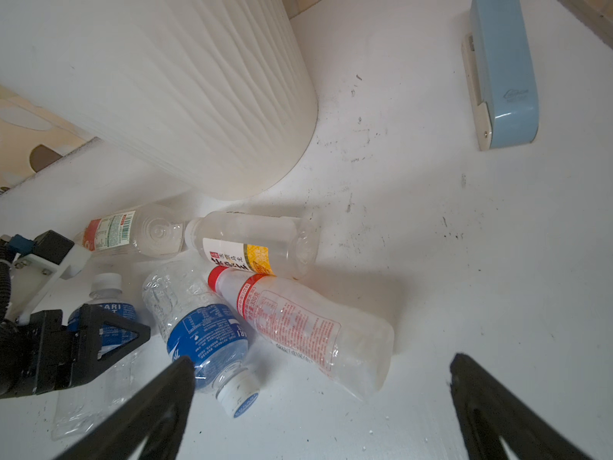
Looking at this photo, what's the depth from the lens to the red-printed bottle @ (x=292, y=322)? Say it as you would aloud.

twenty-one centimetres

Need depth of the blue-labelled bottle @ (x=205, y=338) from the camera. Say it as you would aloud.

twenty-four centimetres

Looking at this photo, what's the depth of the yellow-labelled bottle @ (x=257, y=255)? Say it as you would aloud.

twenty-five centimetres

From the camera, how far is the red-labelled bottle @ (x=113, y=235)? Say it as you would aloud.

thirty-two centimetres

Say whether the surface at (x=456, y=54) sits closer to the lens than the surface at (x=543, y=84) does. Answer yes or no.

no

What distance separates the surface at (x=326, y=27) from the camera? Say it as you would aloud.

forty centimetres

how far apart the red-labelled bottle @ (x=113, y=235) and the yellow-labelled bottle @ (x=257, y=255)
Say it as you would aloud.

twenty centimetres

